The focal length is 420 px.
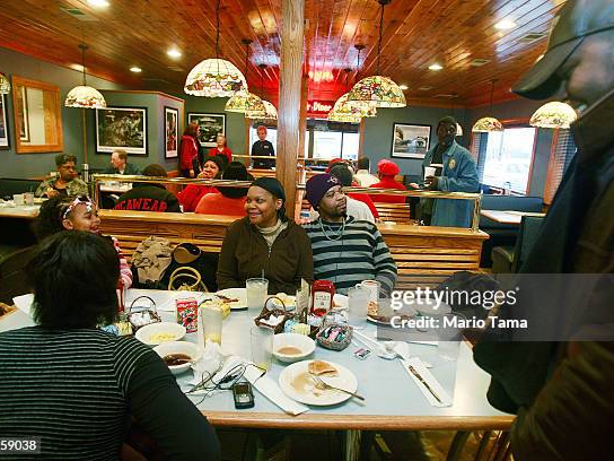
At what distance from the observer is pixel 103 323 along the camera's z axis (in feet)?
3.40

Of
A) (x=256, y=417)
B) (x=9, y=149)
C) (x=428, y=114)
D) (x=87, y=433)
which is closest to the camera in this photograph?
(x=87, y=433)

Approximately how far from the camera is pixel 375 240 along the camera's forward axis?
2.46 metres

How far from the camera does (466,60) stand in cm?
531

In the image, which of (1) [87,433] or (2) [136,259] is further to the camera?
(2) [136,259]

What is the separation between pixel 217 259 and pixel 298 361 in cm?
129

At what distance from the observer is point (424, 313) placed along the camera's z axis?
1.72m

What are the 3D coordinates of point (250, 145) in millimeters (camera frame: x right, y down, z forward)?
(-1358, -2036, 10052)

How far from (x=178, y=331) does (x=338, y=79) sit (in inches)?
290

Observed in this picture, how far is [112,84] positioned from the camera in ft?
28.3

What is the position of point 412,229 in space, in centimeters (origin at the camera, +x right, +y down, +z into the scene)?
(79, 0, 313)

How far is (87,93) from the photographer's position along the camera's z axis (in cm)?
505

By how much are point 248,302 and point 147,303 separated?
18.0 inches

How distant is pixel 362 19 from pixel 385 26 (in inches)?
11.4

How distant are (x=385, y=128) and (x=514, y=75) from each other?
13.8ft

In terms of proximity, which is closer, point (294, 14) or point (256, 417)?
point (256, 417)

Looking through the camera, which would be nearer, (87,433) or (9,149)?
(87,433)

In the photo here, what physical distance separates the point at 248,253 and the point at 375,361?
1048 millimetres

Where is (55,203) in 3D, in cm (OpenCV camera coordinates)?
(-129, -14, 218)

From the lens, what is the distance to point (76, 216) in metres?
2.15

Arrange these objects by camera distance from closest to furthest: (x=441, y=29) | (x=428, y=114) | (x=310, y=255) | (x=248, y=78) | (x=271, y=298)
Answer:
(x=271, y=298), (x=310, y=255), (x=441, y=29), (x=248, y=78), (x=428, y=114)

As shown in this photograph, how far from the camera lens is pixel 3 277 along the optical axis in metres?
3.46

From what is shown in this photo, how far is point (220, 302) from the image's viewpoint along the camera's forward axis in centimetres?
177
